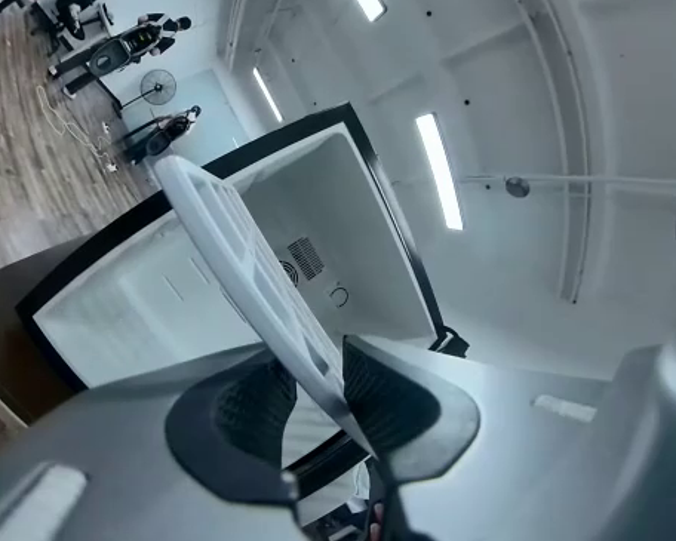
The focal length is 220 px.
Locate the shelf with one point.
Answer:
(243,258)

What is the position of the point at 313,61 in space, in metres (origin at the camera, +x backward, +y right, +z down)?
(-2.389, -0.302, -3.023)

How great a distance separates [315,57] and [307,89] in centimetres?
60.6

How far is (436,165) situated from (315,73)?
101.24 inches

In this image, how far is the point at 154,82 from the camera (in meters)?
2.227

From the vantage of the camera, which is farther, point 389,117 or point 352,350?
point 389,117

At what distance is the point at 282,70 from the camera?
9.430 ft

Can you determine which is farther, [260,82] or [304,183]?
[260,82]

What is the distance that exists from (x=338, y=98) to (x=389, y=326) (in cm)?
330.0

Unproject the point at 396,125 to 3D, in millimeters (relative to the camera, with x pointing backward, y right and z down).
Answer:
(-2252, 723, -1676)

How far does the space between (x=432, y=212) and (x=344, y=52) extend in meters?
2.331

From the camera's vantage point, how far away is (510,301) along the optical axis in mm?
2371

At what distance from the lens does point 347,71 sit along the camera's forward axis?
2167mm

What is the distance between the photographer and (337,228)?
15.02 inches

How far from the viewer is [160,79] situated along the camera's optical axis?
7.408ft

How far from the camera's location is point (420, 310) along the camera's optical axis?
344mm

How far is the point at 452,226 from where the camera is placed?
1.805 m

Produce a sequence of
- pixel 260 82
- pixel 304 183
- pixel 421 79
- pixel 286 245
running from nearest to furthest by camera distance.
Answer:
pixel 304 183 → pixel 286 245 → pixel 421 79 → pixel 260 82
